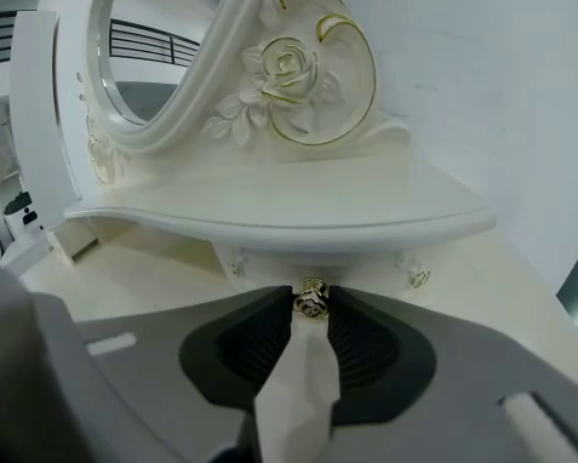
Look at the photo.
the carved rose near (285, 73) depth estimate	14.2 cm
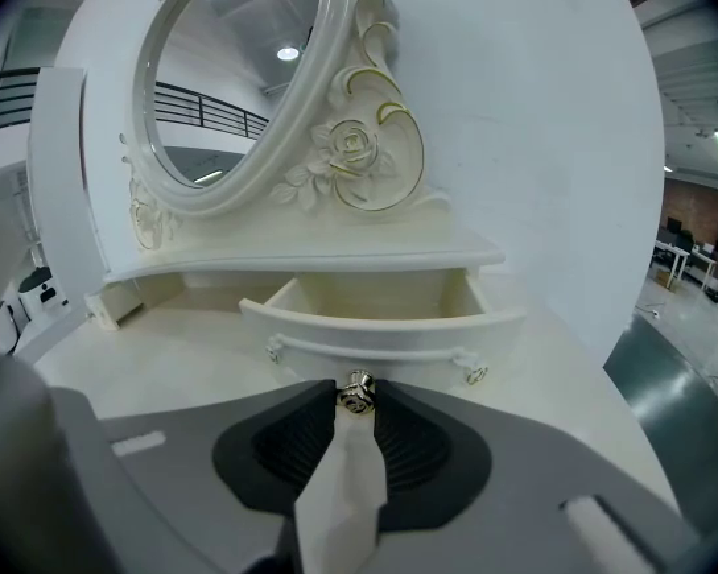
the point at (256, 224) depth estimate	29.3 cm
